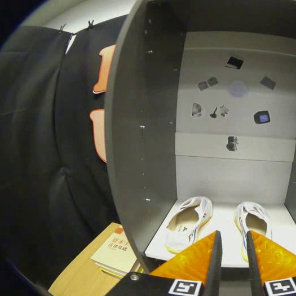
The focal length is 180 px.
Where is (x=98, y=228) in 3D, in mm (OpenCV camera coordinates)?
(-375, 563, 1086)

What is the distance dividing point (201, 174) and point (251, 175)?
0.479ft

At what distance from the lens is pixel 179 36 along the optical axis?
17.45 inches

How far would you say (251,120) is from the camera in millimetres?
437

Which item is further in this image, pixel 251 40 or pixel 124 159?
pixel 251 40

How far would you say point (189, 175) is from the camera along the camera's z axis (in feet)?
1.75

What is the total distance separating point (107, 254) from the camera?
1.780 ft

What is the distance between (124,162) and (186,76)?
35.4 cm

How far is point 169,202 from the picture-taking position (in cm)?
48.9

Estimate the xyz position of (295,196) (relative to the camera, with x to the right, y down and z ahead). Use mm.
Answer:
(360, 144, 340)

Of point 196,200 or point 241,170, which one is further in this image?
point 241,170

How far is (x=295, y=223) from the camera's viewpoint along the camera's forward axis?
1.028 feet

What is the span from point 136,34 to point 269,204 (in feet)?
1.99

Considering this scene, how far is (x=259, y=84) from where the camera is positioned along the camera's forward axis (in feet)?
1.36

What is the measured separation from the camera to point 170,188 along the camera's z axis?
0.50m

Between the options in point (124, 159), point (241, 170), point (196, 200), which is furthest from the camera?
point (241, 170)

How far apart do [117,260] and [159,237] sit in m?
0.27
